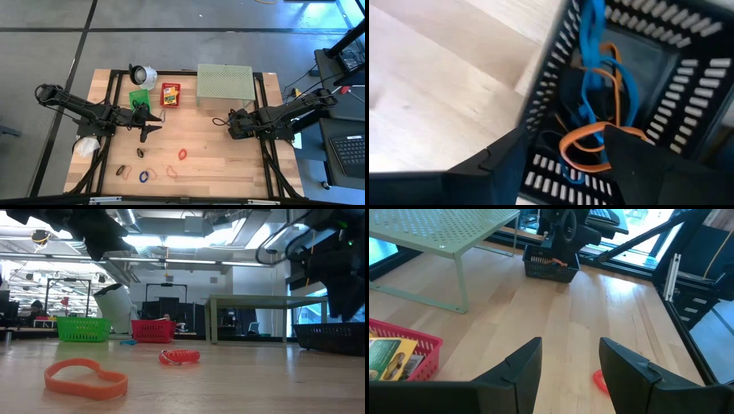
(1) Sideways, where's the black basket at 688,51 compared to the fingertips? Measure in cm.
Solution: Right by 9.6 centimetres.
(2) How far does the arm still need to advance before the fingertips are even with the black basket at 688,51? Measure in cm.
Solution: Approximately 5.1 centimetres.
